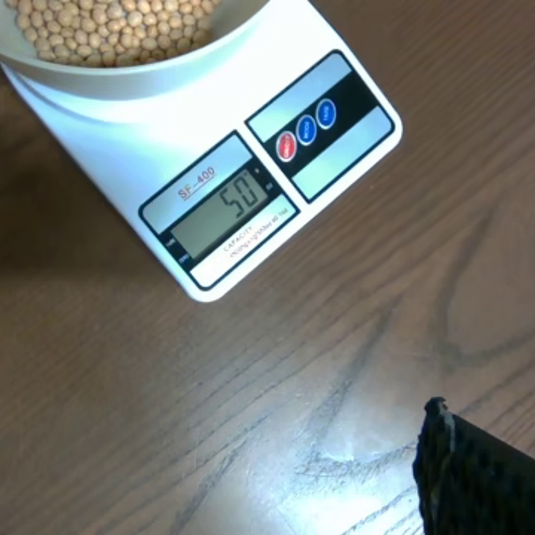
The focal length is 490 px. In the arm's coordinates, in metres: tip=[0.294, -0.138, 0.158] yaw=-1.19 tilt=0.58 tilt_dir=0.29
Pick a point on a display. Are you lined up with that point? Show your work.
Display: at (228, 204)
Spot straight below the gripper: (181, 368)
Gap right in the picture ≈ 0.022 m
Gap up in the picture ≈ 0.086 m
Picture right, in the arm's axes = (cos(yaw), sin(yaw)) = (cos(-1.19), sin(-1.19)) = (0.372, -0.928)
Picture up, in the arm's axes = (-sin(yaw), cos(yaw)) = (0.928, 0.372)
Move = gap right * picture right + gap up * picture up = 0.022 * (0.372, -0.928) + 0.086 * (0.928, 0.372) = (0.088, 0.012) m
New position = tip + move = (0.294, -0.138) + (0.088, 0.012) = (0.382, -0.126) m
Length of the move = sqrt(0.088^2 + 0.012^2) = 0.089 m
Lined up (within 0.02 m)? 0.089 >= 0.02, so no
